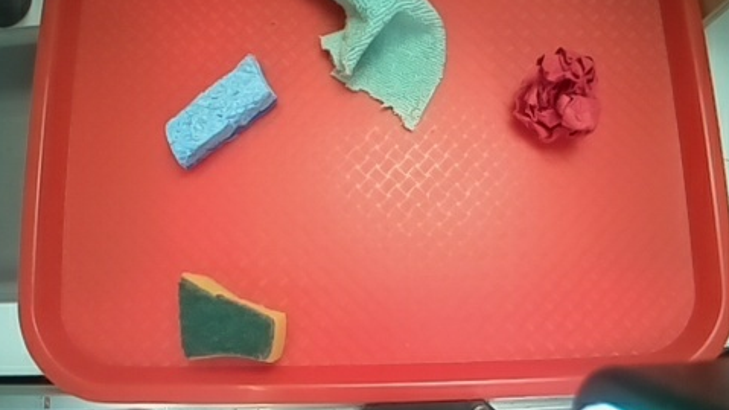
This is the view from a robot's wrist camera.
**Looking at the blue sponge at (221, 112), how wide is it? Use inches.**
1.1 in

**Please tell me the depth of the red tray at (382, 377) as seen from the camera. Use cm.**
26.9 cm

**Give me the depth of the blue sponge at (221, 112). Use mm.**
274 mm

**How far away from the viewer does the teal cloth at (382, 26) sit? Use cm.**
27.6 cm

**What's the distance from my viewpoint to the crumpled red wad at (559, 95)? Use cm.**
26.8 cm

